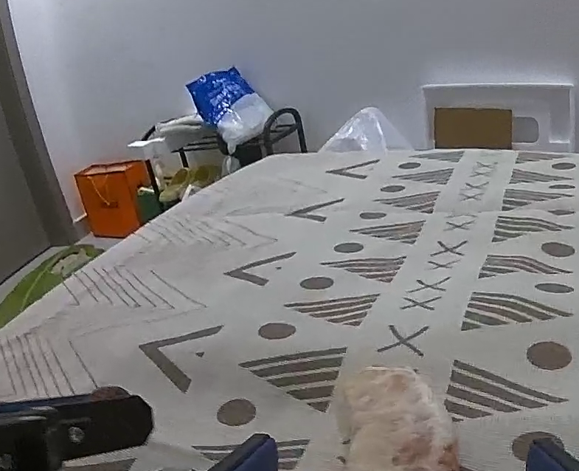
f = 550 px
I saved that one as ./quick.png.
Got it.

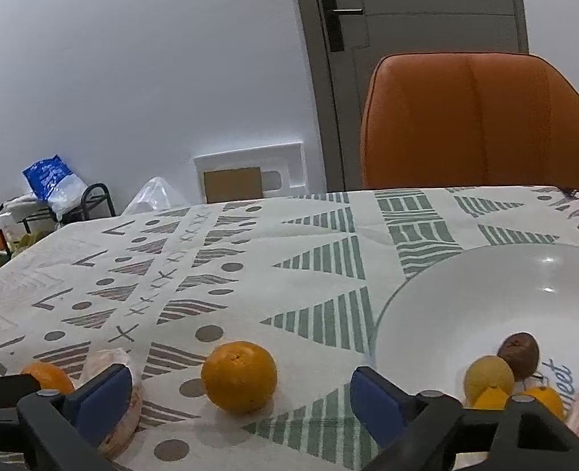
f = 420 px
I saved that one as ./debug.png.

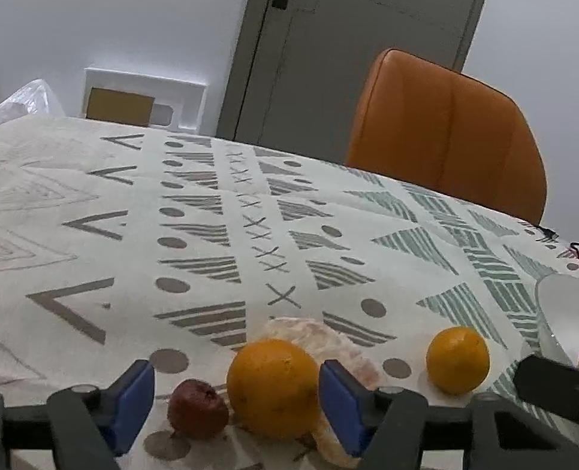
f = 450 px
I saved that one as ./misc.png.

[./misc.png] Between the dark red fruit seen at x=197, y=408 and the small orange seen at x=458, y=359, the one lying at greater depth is the small orange.
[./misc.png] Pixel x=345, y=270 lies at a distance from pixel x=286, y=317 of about 0.07 m.
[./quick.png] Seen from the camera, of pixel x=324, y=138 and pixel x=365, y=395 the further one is pixel x=324, y=138.
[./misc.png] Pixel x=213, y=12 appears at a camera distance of 1.45 m.
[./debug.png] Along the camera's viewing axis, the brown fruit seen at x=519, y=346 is 0.19 m out.
